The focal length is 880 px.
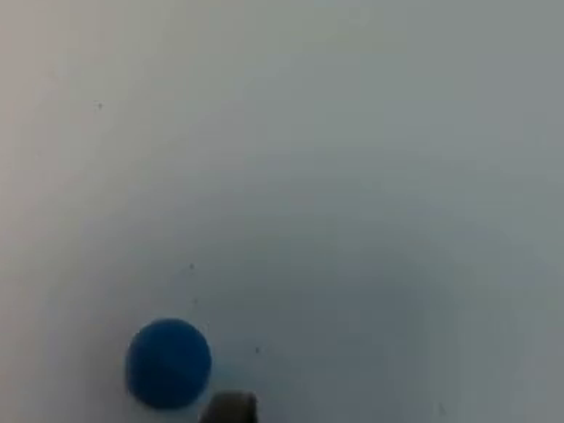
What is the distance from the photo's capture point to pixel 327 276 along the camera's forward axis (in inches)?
19.16

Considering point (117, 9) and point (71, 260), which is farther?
point (117, 9)

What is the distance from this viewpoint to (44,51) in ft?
1.856

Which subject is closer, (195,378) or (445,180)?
(195,378)

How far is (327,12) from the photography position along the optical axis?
1.906 feet

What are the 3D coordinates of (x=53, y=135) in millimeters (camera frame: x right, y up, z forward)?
(-137, 45, 534)

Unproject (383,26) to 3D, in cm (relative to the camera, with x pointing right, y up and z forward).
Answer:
(6.5, 12.0, 57.4)

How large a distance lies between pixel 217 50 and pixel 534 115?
0.201m

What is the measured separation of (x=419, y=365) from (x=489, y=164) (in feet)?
0.438

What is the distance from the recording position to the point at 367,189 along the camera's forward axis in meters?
0.514

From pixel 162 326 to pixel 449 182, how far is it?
191mm

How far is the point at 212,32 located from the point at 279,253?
6.53 inches

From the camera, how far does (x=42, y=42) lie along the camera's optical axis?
22.40 inches

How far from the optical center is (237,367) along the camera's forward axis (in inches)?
18.16

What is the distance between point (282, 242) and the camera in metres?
0.497

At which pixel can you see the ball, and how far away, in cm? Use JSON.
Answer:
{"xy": [170, 362], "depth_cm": 42.3}

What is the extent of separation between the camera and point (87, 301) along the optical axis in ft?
1.574

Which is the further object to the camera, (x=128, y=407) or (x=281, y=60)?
(x=281, y=60)
